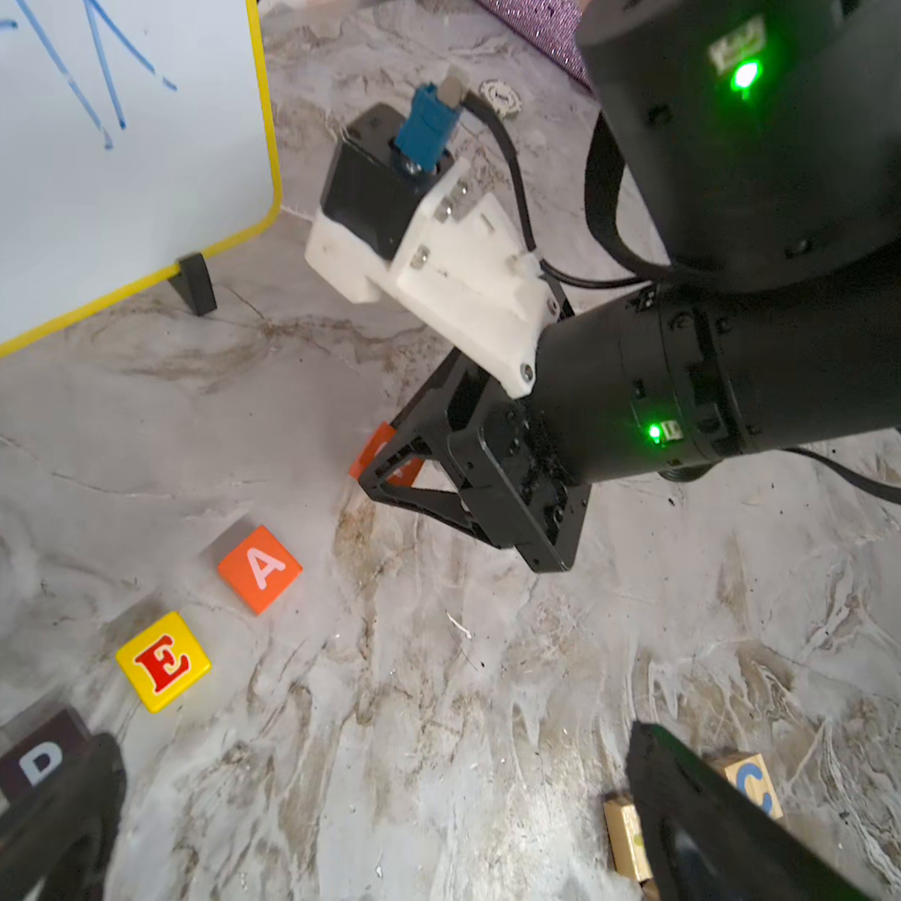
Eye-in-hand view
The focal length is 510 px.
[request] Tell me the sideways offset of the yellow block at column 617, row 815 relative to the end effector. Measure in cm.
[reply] right by 11.8 centimeters
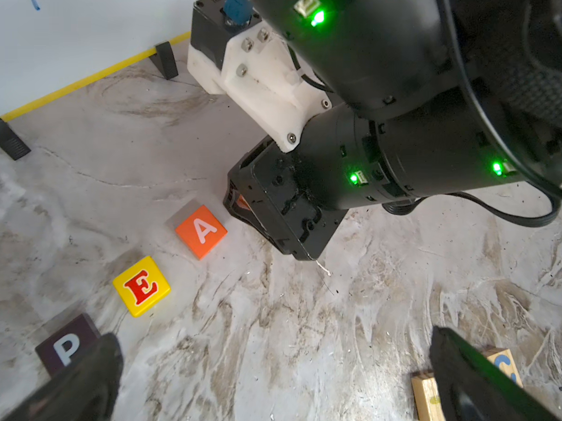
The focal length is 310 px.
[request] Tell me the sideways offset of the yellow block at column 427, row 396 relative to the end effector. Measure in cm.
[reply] right by 11.8 centimeters
